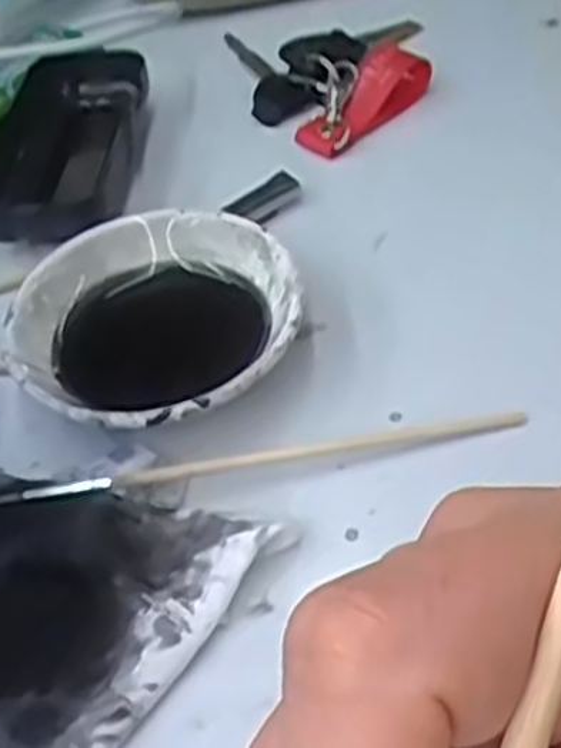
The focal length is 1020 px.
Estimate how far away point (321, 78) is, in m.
0.439
